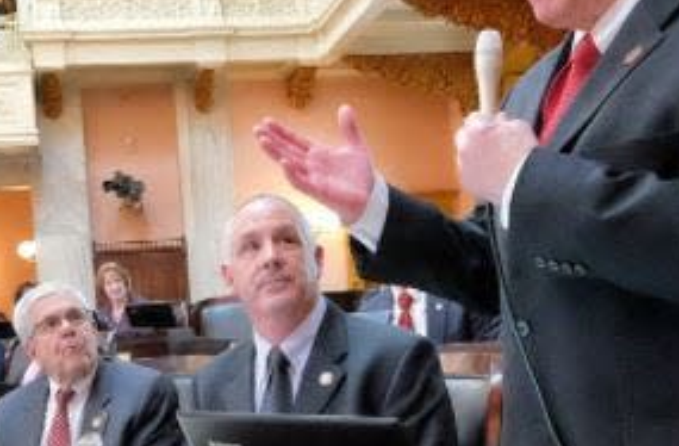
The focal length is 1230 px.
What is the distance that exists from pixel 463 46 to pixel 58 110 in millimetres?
4526

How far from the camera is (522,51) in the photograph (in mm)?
11763

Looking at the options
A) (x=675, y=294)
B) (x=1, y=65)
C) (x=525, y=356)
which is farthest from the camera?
(x=1, y=65)

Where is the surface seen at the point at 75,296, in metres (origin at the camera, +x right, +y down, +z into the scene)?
(-0.68, 0.19, 3.12)

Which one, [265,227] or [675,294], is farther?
[265,227]

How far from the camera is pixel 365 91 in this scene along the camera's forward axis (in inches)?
568

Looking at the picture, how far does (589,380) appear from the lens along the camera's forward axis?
4.18 feet

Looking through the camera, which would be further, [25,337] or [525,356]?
[25,337]

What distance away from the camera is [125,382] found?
285cm

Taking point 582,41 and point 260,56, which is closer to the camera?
point 582,41

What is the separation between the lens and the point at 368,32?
13.0 meters

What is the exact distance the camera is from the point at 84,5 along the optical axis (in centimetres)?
1279

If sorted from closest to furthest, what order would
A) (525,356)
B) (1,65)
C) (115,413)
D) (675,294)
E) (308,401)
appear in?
(675,294), (525,356), (308,401), (115,413), (1,65)

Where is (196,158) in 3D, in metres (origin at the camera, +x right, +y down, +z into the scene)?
(-1.63, -0.73, 13.86)

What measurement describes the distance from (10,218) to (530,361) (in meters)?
16.3

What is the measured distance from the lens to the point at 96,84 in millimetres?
13823

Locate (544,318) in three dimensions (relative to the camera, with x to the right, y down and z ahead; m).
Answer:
(0.22, 0.10, 1.32)

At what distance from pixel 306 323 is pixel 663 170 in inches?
44.9

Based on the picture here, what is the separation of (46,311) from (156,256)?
10818mm

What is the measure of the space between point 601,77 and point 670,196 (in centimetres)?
25

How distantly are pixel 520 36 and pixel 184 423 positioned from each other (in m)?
9.43

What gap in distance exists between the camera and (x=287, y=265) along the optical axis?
2340 mm

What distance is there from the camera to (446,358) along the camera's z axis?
8.08 ft
